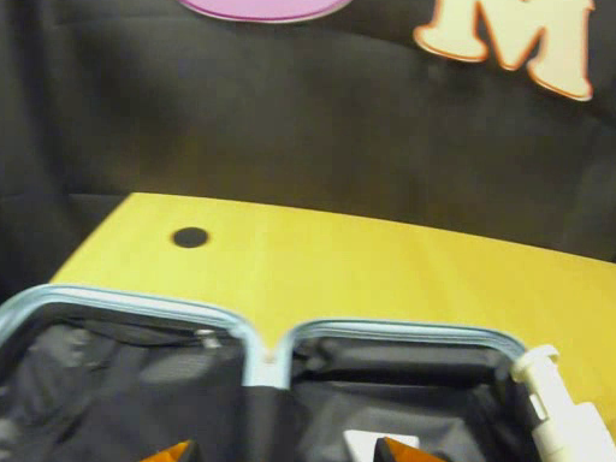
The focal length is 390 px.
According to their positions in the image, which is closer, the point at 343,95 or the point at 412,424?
the point at 412,424

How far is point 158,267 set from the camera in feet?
1.455

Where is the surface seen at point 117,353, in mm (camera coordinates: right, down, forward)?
(-154, 107, 268)

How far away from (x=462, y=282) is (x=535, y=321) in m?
0.125

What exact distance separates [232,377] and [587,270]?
2.437 ft

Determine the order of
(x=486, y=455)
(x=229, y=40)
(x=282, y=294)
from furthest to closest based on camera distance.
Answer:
(x=229, y=40)
(x=282, y=294)
(x=486, y=455)

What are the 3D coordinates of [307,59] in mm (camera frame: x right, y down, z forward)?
(1, -286, 512)

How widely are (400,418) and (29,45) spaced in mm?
775

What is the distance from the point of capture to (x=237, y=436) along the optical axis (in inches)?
7.57

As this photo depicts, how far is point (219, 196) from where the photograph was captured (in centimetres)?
62.9

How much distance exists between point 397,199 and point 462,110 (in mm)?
207

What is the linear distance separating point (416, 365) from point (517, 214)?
1.702 ft

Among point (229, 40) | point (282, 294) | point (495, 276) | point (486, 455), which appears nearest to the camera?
point (486, 455)

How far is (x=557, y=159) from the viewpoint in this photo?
0.607 metres

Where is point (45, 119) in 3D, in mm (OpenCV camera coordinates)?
(-437, -237, 521)

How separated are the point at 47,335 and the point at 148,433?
142 mm

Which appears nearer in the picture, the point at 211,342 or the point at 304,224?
the point at 211,342

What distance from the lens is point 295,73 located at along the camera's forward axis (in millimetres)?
524

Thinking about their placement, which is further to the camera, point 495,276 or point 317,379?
point 495,276

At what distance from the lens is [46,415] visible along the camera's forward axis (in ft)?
0.663

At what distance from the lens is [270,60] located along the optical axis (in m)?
0.510

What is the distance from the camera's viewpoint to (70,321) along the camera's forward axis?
278 mm

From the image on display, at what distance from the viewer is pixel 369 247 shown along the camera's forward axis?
564 mm
